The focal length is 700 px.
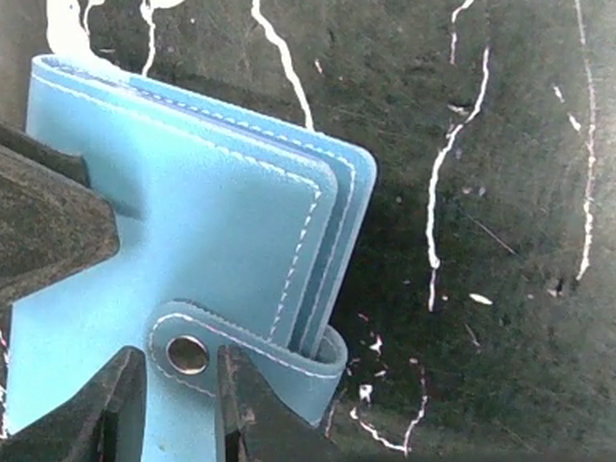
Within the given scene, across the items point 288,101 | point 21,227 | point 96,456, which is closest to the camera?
point 96,456

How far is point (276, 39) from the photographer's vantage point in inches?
5.69

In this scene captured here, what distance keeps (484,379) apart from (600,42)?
0.235 ft

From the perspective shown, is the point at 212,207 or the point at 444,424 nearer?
the point at 212,207

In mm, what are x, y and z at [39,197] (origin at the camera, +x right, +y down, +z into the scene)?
(-49, -6, 121)

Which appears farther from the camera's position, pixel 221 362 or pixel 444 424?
pixel 444 424

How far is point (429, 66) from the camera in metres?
0.138

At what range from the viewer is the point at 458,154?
0.466 ft

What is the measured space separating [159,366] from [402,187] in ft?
0.220

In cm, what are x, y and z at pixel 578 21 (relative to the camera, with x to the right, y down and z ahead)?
(4.6, -3.6, 12.9)

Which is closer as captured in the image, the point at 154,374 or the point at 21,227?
the point at 21,227

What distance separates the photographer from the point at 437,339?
6.18 inches

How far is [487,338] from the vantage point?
15.3 centimetres

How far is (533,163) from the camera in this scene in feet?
0.456

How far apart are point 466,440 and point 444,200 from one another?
0.058 metres

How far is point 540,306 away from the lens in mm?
148

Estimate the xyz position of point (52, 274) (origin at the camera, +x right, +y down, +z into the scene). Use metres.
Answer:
(-0.049, 0.008, 0.128)

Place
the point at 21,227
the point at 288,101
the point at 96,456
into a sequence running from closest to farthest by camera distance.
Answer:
the point at 96,456 < the point at 21,227 < the point at 288,101

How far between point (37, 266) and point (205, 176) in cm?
3.7

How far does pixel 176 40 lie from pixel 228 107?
20 mm

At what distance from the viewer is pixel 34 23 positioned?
0.158 metres

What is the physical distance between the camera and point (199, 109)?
143 millimetres

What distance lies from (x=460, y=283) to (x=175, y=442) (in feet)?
0.251
